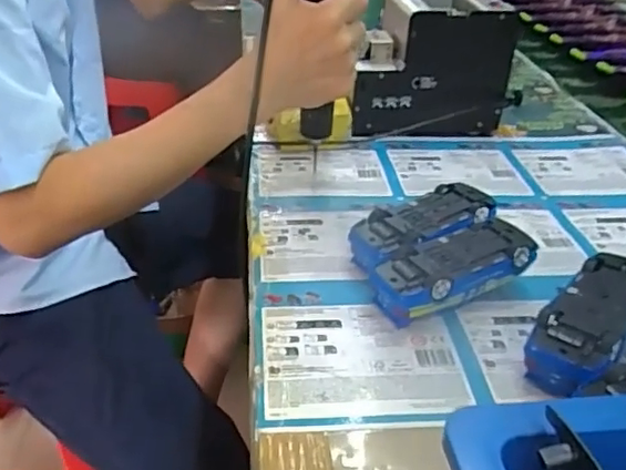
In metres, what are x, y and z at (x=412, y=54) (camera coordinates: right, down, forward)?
(0.112, -0.203, 0.720)

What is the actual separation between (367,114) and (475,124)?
0.131 metres

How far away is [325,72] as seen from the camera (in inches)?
22.33

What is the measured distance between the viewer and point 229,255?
100.2cm

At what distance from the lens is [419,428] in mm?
390

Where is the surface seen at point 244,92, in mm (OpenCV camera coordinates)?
(-62, -129, 576)

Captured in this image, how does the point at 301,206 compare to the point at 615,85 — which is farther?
the point at 615,85

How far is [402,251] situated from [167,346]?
1.350ft

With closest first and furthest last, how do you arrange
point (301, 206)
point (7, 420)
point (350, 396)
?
point (350, 396)
point (301, 206)
point (7, 420)

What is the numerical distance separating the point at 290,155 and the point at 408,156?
0.133 metres

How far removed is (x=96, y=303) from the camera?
2.399ft

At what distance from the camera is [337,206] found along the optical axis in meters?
0.618

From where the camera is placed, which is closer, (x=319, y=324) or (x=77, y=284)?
(x=319, y=324)

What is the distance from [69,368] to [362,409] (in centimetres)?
39.6

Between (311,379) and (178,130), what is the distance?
0.869 ft

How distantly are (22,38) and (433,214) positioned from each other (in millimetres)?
381

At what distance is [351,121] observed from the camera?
2.387 feet

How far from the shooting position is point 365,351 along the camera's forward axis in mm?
441

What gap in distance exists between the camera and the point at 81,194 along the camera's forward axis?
541 mm

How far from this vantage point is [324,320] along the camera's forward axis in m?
0.471

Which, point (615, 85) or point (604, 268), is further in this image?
point (615, 85)

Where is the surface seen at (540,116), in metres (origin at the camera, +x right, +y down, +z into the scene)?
(0.297, -0.155, 0.843)

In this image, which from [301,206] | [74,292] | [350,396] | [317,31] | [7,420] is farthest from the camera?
[7,420]
